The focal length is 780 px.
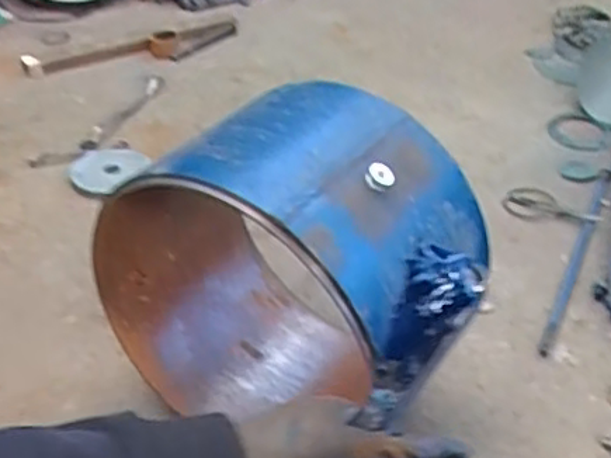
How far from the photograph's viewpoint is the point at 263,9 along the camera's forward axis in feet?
7.44

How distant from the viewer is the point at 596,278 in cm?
132.0

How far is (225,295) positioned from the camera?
1.11 m

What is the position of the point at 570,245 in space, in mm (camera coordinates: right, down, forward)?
(474, 29, 1384)

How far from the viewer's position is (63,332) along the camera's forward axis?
1.14 meters

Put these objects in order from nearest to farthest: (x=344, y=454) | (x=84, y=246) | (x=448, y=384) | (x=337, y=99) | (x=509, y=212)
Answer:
(x=344, y=454) < (x=337, y=99) < (x=448, y=384) < (x=84, y=246) < (x=509, y=212)

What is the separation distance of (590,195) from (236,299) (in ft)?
2.58

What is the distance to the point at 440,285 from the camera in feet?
1.63

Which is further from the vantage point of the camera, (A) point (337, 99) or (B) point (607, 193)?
(B) point (607, 193)

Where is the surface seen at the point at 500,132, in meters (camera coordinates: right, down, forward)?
(0.419, -0.206, 1.665)

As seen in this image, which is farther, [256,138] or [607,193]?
[607,193]

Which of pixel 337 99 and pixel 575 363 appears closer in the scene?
pixel 337 99

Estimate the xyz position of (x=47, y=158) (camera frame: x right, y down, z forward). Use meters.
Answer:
(-0.482, -0.132, 1.475)

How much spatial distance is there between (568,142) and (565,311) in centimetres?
54.3

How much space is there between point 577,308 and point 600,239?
0.667 feet

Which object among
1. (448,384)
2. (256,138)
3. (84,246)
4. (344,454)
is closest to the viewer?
(344,454)

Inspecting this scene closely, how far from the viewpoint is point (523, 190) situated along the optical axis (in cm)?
152.7

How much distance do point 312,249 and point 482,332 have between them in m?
0.54

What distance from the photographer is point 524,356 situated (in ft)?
3.85

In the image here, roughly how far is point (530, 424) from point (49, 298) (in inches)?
28.16

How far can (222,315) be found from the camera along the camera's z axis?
110.6 cm

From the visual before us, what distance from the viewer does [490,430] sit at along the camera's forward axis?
1.04 meters

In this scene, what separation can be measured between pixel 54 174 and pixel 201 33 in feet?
2.17
